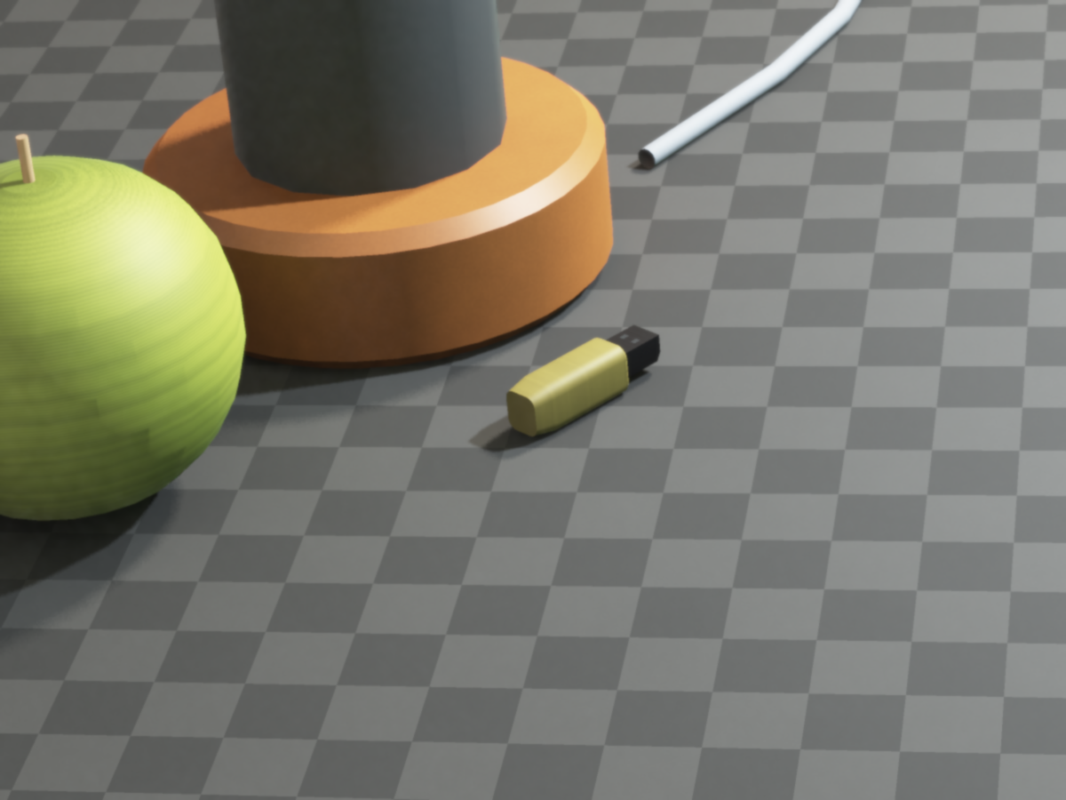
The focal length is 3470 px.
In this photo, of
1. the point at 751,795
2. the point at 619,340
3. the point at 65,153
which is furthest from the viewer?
the point at 65,153

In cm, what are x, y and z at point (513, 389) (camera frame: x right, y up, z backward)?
(-0.4, 0.2, -76.5)

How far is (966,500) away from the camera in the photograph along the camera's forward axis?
73.0 cm

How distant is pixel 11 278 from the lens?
710mm

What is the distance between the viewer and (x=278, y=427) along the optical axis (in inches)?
30.79

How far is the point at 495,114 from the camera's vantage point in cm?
81.6

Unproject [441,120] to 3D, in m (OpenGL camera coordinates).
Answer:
(-0.021, 0.065, -0.801)

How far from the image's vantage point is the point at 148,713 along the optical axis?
685 mm

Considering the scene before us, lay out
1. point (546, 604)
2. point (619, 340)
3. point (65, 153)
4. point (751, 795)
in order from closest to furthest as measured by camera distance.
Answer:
point (751, 795) < point (546, 604) < point (619, 340) < point (65, 153)

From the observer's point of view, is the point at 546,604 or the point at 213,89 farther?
the point at 213,89

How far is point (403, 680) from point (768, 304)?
169mm

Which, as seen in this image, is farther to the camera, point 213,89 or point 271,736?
point 213,89

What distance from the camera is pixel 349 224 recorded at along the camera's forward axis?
31.11 inches

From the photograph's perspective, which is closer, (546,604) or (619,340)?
(546,604)

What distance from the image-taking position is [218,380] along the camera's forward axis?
0.733 metres

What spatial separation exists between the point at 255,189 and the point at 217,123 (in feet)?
0.136

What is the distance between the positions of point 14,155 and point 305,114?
15.4cm

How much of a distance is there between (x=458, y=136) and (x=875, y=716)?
205 mm

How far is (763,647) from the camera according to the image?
2.255ft

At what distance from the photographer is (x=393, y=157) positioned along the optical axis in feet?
2.623

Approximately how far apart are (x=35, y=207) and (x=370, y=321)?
0.100m

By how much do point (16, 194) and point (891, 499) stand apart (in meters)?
0.195

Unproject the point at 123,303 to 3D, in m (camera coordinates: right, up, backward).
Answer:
(-0.084, 0.020, -0.713)
